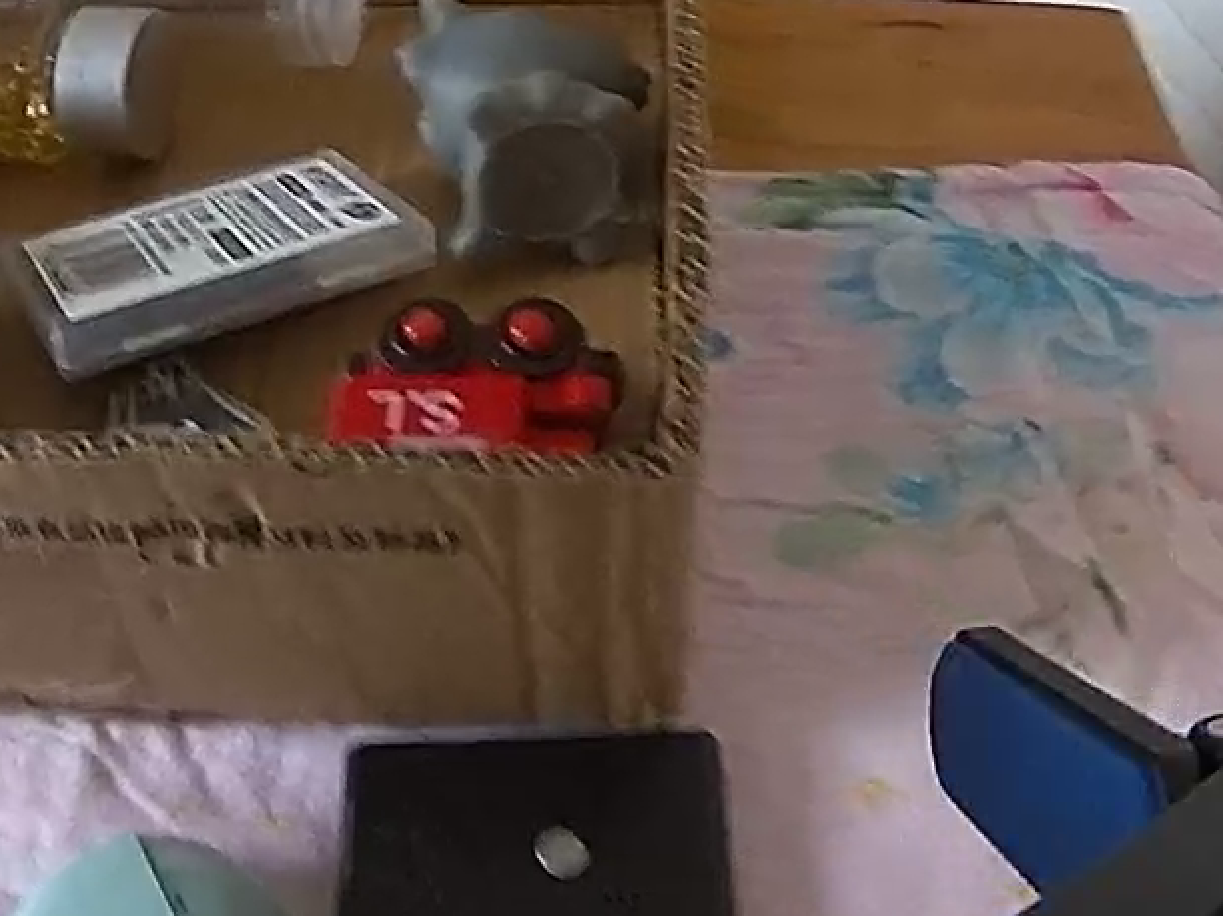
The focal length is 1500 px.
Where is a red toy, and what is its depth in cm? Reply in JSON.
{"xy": [481, 388], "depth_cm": 27.4}
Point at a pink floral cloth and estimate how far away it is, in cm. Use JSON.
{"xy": [1010, 358], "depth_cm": 32.5}
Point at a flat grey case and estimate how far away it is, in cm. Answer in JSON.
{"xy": [222, 262], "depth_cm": 31.4}
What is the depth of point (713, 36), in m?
0.437
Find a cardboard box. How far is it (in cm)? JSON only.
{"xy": [152, 557], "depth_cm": 23.6}
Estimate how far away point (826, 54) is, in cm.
42.7
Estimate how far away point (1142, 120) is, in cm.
39.8
